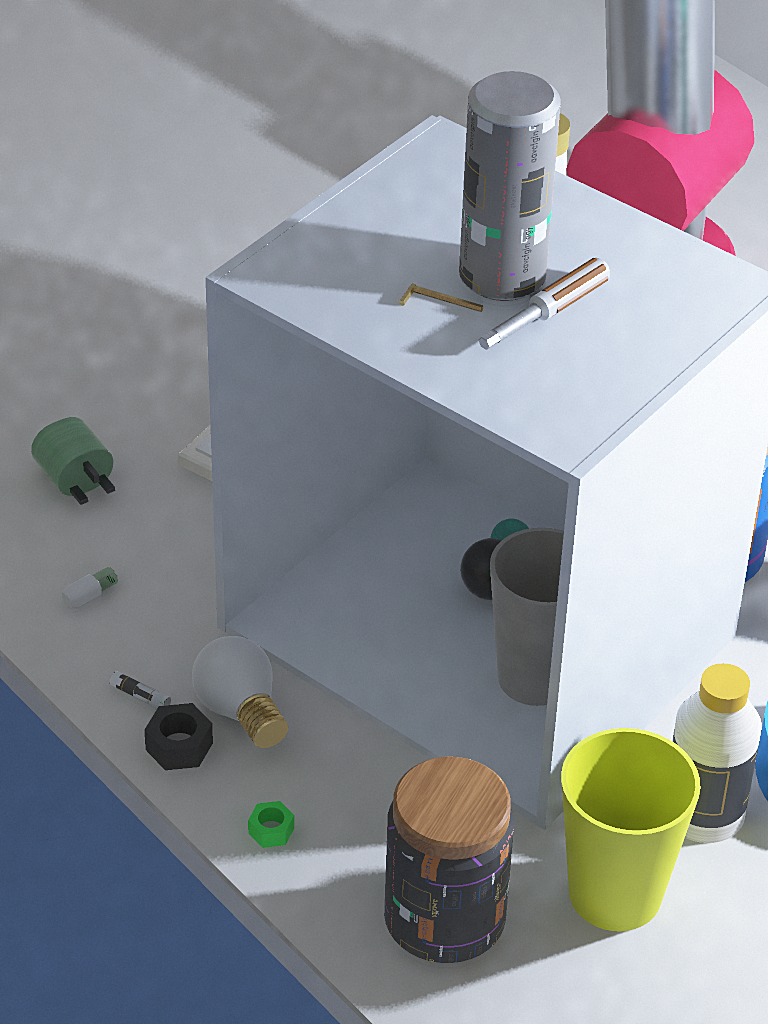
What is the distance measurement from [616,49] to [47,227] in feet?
1.643

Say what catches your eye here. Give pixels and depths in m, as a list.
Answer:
- bulb (240, 687): 1.661 m
- battery (139, 690): 1.701 m

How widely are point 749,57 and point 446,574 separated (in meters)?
0.697

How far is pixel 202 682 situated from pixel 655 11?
590mm

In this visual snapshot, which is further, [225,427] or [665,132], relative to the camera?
[665,132]

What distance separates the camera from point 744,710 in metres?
1.570

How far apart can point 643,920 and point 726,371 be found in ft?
1.125

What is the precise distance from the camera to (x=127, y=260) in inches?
80.71

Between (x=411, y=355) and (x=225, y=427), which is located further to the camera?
(x=225, y=427)

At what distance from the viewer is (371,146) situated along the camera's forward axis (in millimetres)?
2170

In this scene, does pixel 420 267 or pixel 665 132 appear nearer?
pixel 420 267

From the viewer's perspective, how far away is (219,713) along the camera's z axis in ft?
5.517

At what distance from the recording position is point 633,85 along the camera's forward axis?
188.2 centimetres

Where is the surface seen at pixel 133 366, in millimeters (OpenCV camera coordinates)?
(-192, -111, 1956)

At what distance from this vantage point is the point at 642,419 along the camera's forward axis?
1.460m

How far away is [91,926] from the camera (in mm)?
2417

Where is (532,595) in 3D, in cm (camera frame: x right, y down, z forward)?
(9.9, 5.6, 170.3)

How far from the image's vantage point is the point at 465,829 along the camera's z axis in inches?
58.50
